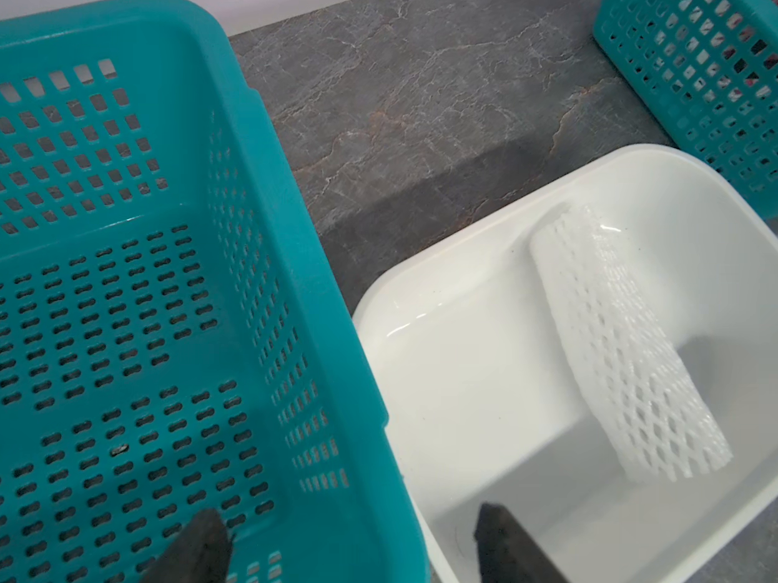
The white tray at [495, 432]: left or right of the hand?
right
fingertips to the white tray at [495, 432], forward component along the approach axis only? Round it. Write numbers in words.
five inches
